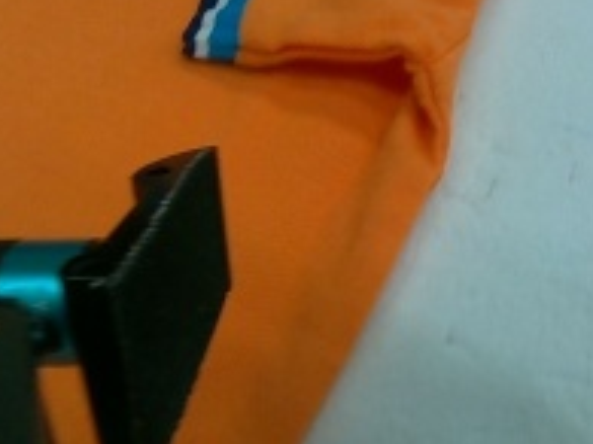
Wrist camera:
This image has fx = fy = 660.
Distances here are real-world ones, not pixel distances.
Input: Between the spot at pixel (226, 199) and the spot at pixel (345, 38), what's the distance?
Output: I get 2.1 in.
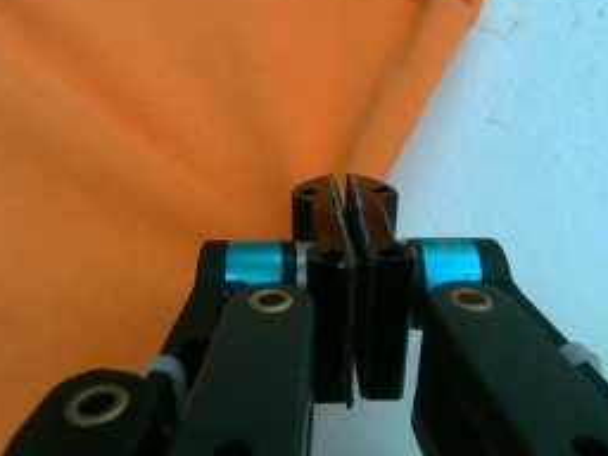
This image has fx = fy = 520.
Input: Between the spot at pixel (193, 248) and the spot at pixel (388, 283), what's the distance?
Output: I get 2.6 in.
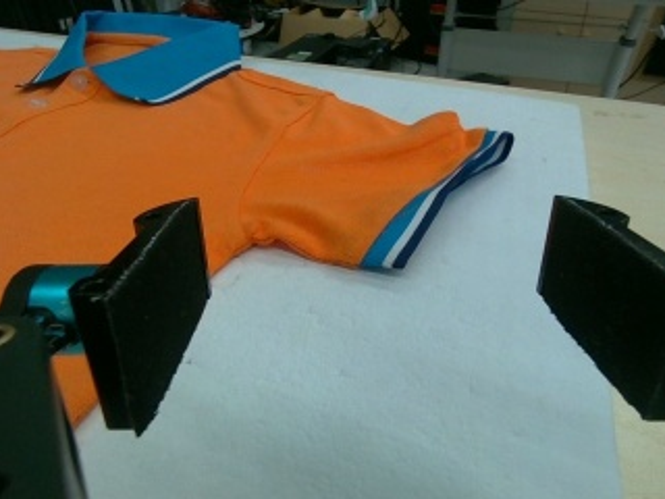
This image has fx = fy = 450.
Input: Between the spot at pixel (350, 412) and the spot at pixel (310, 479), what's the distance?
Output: I get 0.9 in.
